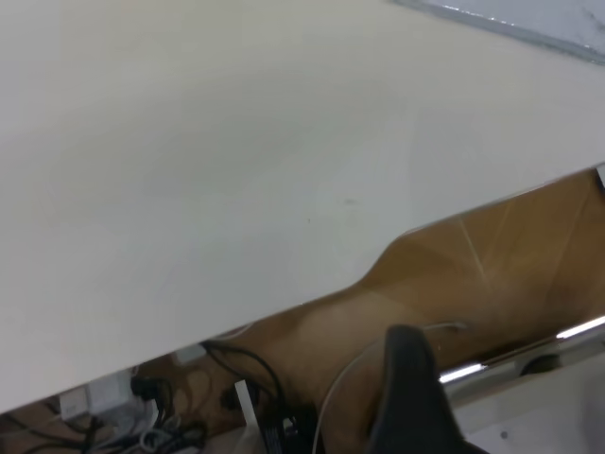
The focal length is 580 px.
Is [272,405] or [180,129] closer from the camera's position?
[180,129]

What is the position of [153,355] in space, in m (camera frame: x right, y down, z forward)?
(-0.113, 0.088, 0.424)

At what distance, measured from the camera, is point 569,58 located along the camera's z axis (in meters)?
0.462

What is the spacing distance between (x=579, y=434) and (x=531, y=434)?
52 mm

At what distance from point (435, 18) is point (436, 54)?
0.030 m

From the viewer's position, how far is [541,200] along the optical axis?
1.265m

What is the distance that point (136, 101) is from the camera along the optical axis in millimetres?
456

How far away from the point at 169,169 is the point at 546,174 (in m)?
0.289

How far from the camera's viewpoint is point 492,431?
657mm

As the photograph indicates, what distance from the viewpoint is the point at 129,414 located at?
3.865 feet

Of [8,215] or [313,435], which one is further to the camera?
[313,435]

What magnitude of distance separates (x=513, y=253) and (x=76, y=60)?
1.010 meters

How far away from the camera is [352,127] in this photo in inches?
17.88

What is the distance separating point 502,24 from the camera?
46.5cm

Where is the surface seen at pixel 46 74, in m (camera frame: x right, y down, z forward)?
(-0.205, -0.125, 0.459)

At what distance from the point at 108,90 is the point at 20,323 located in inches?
7.43

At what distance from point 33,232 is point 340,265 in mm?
232

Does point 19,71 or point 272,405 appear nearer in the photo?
point 19,71

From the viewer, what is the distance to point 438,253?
1.250 meters

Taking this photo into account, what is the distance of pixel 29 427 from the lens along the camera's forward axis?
1190mm

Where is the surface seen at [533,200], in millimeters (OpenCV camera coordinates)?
(487, -74, 1266)
